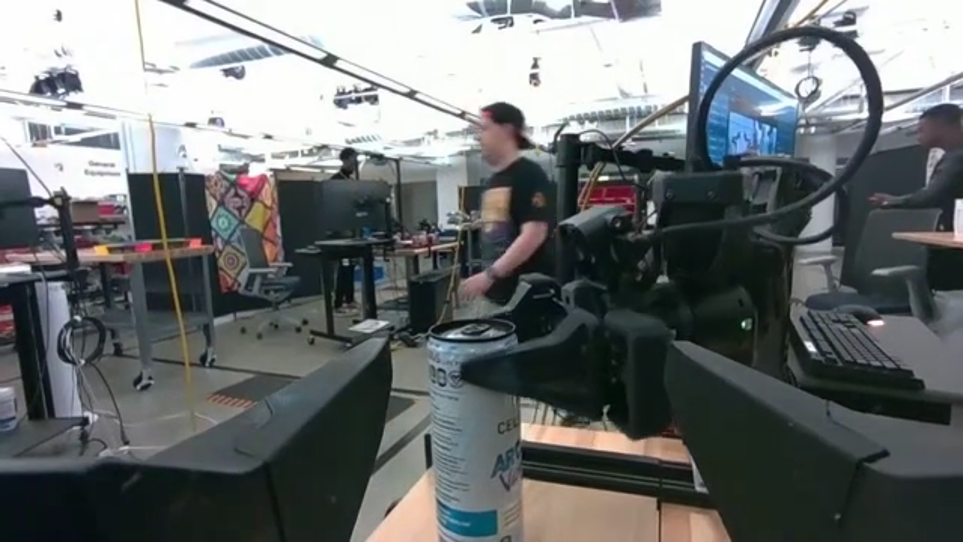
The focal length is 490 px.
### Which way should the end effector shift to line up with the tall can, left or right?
Left.

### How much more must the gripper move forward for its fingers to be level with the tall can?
139 millimeters.

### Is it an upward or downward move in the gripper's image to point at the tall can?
Down.

